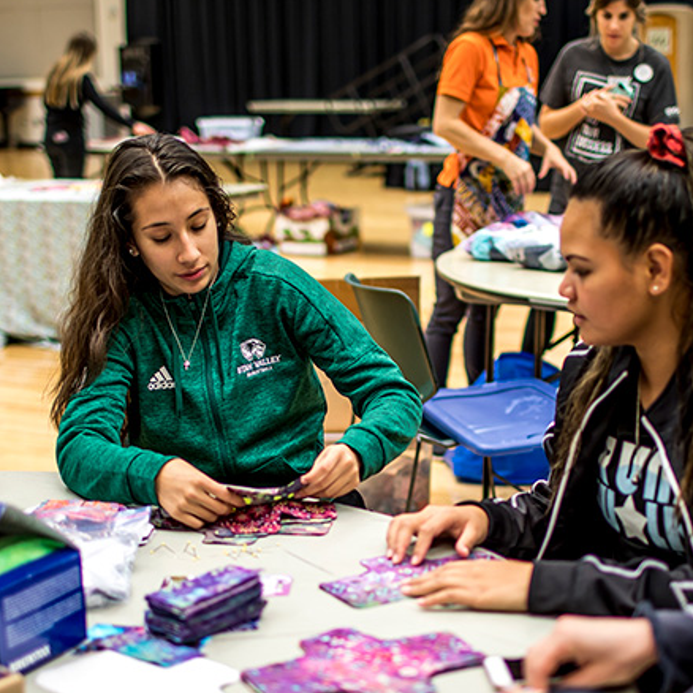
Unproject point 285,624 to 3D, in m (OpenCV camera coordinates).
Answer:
(-0.07, 0.31, 1.18)

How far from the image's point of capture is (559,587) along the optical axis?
46.2 inches

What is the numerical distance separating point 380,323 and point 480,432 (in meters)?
0.42

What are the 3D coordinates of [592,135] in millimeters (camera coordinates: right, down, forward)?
(903, -775, 3901)

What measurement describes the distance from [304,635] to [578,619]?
12.5 inches

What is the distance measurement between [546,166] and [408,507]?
1.46 meters

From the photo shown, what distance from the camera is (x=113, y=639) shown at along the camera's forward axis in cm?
115

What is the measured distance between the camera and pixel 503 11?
3.58 metres

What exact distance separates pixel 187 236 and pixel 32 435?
7.97ft

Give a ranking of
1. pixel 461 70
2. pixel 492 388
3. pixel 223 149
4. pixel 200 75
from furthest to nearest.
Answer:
pixel 200 75 → pixel 223 149 → pixel 461 70 → pixel 492 388

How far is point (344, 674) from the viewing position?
106 cm

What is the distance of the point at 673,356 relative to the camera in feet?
4.44

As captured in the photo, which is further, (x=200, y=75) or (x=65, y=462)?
(x=200, y=75)

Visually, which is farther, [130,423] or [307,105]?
[307,105]

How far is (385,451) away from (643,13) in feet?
9.22

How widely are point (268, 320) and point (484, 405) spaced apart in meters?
1.15

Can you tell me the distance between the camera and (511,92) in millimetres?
3671

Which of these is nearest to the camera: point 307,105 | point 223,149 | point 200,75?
point 223,149

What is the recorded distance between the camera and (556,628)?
3.22ft

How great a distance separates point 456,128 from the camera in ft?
11.7

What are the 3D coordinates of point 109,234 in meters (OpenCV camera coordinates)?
(-0.39, -0.19, 1.80)

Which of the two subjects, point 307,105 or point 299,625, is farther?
point 307,105

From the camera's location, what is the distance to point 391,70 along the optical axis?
38.0 feet
